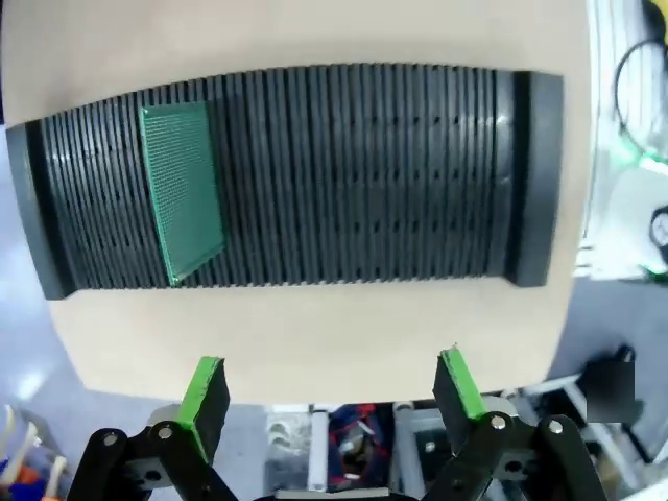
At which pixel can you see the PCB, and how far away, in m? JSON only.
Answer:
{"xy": [184, 192], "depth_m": 0.249}

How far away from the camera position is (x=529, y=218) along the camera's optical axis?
0.27m

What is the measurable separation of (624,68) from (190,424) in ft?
2.06

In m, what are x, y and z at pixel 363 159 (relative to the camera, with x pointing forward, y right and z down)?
(0.280, 0.023, -0.073)

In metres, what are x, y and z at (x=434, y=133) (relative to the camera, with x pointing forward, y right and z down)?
(0.269, 0.077, -0.093)

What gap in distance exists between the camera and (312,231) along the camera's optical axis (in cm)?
30.3

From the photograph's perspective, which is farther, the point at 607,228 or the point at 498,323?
the point at 607,228

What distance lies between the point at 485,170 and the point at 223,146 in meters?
0.21

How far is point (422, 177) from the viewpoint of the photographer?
0.28 m

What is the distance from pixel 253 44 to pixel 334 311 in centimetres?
24.5

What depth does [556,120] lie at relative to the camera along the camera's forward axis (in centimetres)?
23.9

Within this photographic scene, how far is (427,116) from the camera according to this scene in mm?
264

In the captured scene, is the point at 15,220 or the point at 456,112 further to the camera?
the point at 15,220

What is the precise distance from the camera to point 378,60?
270 mm

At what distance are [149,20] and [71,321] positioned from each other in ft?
1.11

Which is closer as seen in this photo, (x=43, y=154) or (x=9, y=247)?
(x=43, y=154)

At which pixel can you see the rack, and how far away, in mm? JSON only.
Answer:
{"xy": [343, 176], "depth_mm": 286}

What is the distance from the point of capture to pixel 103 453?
7.9cm

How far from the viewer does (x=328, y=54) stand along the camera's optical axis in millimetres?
270
